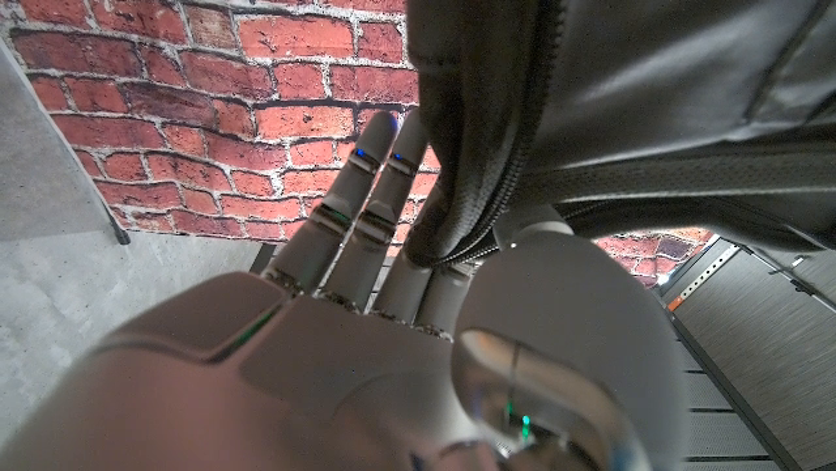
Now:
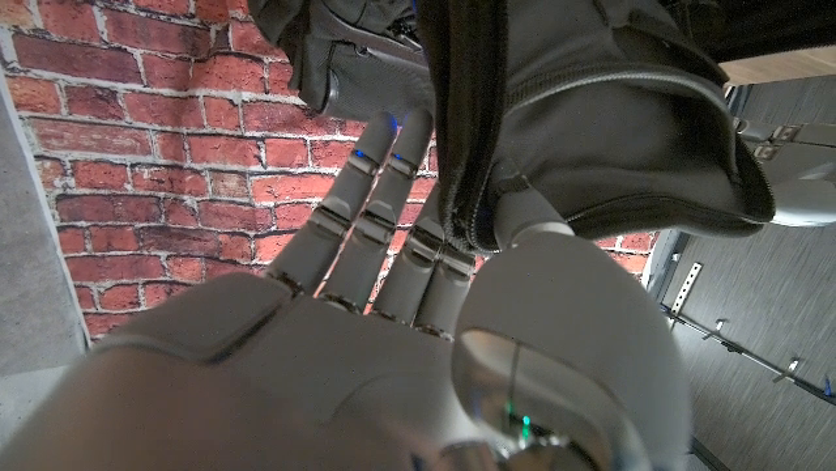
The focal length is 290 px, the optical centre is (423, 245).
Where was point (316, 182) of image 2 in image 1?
[325, 32]
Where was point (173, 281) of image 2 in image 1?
[175, 154]
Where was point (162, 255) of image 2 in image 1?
[156, 122]
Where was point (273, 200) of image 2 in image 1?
[270, 56]
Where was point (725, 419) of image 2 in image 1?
[756, 352]
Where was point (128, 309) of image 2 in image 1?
[136, 180]
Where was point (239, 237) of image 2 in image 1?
[236, 105]
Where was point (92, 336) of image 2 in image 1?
[110, 205]
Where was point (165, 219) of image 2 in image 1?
[148, 73]
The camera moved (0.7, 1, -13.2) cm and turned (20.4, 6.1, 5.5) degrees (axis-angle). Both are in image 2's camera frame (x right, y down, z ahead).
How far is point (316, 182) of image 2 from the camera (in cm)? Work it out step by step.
Match in image 1: (325, 32)
Lens distortion: small, but non-square pixels can throw off triangulation
Depth: about 70.5 cm
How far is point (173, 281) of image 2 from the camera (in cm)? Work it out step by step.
Match in image 1: (175, 154)
Lens distortion: small
With the camera's turn undone = (175, 154) rotated by (-20.4, -6.1, -5.5) degrees = (123, 283)
Parallax in x = 123 - 173 = -50 px
Pixels from centre = 123 - 423 = -300 px
Depth = (focal length * move right - pixels from centre * move ahead) / parallax = (290 * 0.7 - (-300) * (-13.2)) / (-50) = (203 - 3960) / (-50) = -3757 / (-50) = 75.1 cm
